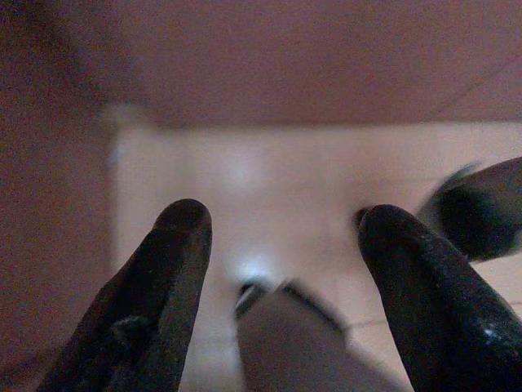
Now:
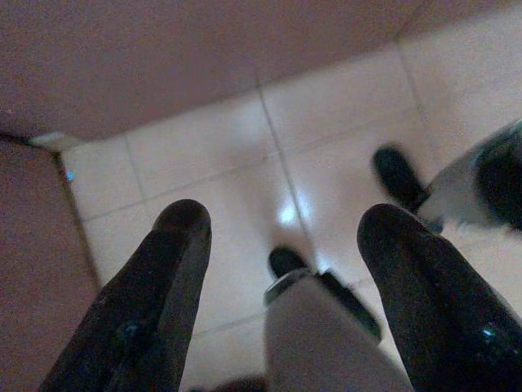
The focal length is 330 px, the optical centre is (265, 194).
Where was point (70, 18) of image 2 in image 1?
out of view
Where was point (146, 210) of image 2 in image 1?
hidden
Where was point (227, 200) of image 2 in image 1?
[269, 213]
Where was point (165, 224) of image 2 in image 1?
on the gripper
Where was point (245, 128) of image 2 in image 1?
[298, 153]
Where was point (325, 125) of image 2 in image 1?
[367, 166]
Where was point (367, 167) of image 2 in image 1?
hidden
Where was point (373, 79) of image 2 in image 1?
[411, 139]
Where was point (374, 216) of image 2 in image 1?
on the gripper
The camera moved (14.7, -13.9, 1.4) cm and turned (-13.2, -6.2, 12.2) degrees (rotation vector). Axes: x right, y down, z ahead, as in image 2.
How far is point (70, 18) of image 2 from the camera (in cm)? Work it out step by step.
In image 1: out of view, so can't triangulate
Depth ≈ 29.5 cm
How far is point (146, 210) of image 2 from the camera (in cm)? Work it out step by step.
In image 1: hidden, so can't triangulate
Depth ≈ 66.4 cm
